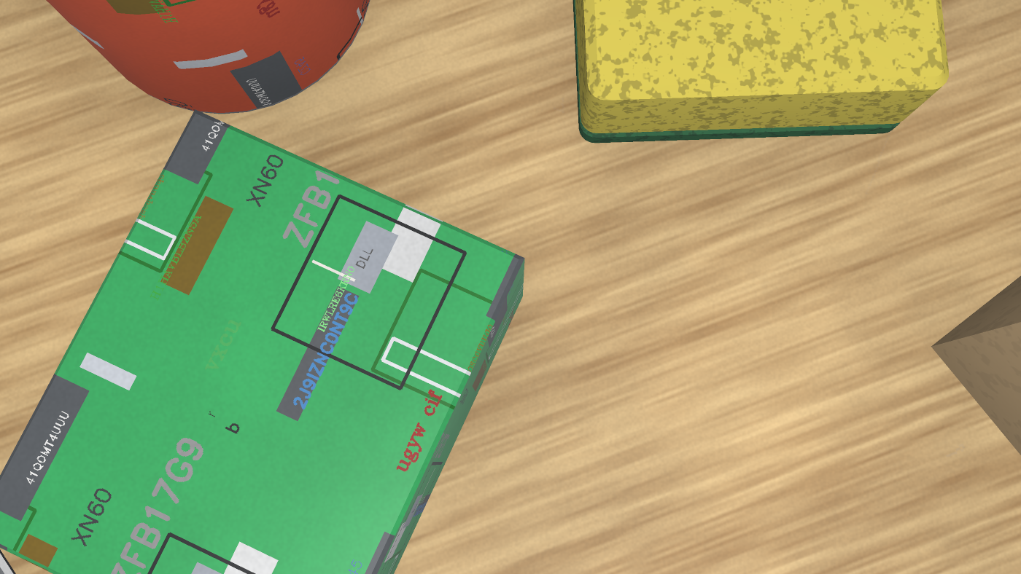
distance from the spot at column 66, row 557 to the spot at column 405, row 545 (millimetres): 68
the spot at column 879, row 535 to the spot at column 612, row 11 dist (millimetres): 123
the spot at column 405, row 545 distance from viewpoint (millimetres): 216
